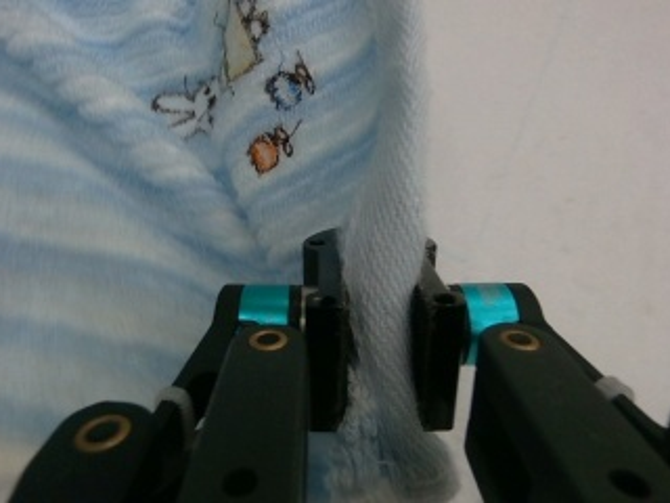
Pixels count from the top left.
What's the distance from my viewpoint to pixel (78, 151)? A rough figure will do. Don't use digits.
Eleven centimetres.

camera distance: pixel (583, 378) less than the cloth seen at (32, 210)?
Yes.

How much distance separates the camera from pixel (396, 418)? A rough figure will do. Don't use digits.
Nine centimetres.

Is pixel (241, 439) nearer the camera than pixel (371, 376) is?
Yes.

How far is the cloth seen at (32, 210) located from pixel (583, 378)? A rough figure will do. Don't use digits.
Thirteen centimetres.

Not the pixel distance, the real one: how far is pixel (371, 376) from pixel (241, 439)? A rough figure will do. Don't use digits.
Four centimetres.

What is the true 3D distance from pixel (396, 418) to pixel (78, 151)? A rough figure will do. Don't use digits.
Ten centimetres.

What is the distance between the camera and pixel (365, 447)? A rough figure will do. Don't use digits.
Nine centimetres.

